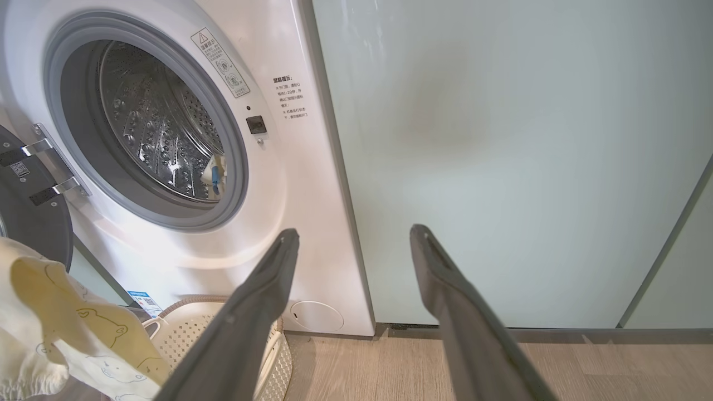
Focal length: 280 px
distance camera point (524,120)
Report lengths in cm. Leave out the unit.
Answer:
28.7
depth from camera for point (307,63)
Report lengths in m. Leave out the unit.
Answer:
0.287
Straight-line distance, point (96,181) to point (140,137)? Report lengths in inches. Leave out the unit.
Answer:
4.6
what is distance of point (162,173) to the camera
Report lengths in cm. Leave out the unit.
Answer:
56.8
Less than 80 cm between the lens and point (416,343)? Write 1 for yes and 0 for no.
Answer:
1
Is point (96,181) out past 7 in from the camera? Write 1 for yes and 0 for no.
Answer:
1
